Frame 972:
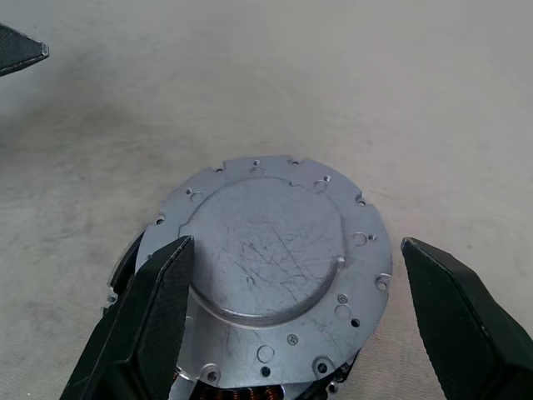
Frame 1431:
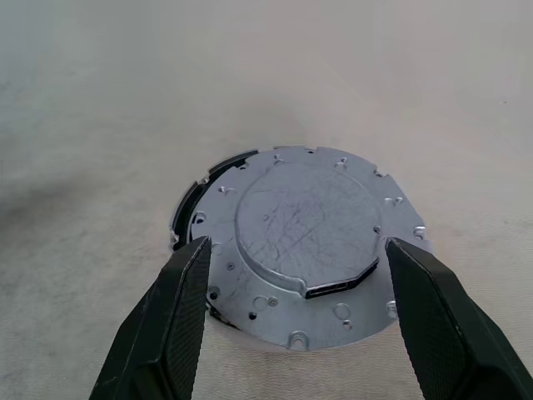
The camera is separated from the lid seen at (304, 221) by 11.0 centimeters.
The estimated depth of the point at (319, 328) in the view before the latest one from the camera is 9.1 centimeters.
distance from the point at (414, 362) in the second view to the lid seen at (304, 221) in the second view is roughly 5.0 centimeters
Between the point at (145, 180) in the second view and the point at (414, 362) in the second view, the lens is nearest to the point at (414, 362) in the second view.
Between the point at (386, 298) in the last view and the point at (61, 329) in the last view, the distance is 12.2 centimeters.
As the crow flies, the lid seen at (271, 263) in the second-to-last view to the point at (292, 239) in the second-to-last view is 1.0 centimeters.
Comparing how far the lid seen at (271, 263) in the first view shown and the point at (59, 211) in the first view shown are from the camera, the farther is the point at (59, 211) in the first view shown.
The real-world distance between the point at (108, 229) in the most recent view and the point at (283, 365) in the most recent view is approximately 10.4 centimeters.
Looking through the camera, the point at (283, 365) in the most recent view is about 11.9 centimeters away.
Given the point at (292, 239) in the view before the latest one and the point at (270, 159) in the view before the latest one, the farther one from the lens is the point at (270, 159) in the view before the latest one.
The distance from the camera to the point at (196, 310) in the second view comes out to 8.2 centimeters.
